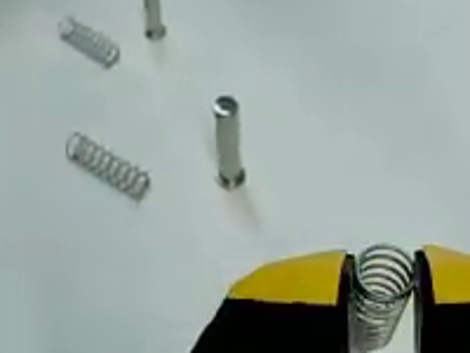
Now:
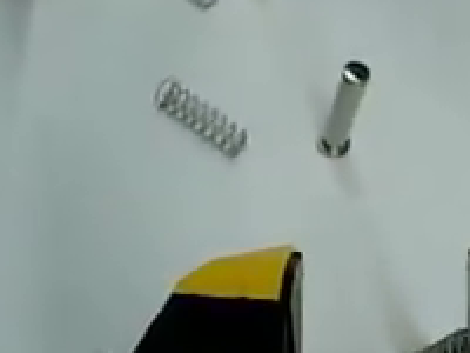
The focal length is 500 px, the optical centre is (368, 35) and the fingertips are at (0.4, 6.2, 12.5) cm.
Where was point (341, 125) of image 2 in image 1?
[231, 158]
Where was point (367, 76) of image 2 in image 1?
[237, 108]
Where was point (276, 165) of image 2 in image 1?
[178, 203]
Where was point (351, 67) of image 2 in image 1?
[220, 101]
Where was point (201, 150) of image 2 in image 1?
[110, 196]
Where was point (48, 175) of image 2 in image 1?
out of view
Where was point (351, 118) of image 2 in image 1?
[237, 150]
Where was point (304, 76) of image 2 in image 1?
[200, 117]
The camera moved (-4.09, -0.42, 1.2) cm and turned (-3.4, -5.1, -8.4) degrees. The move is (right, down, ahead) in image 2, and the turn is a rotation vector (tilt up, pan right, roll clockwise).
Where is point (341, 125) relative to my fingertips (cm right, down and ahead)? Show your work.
Match in image 1: (231, 158)
Lens distortion: too large to triangulate
Estimated depth ≈ 23.0 cm
Right of the camera = (x - centre x) * depth / focal length = (341 - 368) * 23.0 / 500 = -1.2 cm
Down from the camera = (y - centre y) * depth / focal length = (125 - 35) * 23.0 / 500 = 4.1 cm
From the fingertips = (right, down, depth) - fingertips = (-1.2, 4.1, 23.0) - (0.4, 6.2, 12.5) = (-1.6, -2.1, 10.5) cm
If I closed now, would that point be between the fingertips? no
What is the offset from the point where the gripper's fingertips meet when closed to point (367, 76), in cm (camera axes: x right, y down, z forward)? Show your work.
Match in image 1: (237, 108)
Lens distortion: small
Corrected for the turn = (237, 108) rotated by (3.4, 5.1, 8.4) degrees = (277, 61)
Shift in x = 277 - 367 = -90 px
Pixels from centre = 277 - 368 = -91 px
Depth = (focal length * move right - pixels from centre * move ahead) / shift = (500 * (-4.09) - (-91) * 1.2) / (-90) = (-2045 - (-109.2)) / (-90) = -1935.8 / (-90) = 21.5 cm
Right of the camera = (x - centre x) * depth / focal length = (367 - 368) * 21.5 / 500 = 0.0 cm
Down from the camera = (y - centre y) * depth / focal length = (76 - 35) * 21.5 / 500 = 1.8 cm
From the fingertips = (right, down, depth) - fingertips = (0.0, 1.8, 21.5) - (0.4, 6.2, 12.5) = (-0.4, -4.4, 9.0) cm
If I closed now, would that point be between the fingertips? no
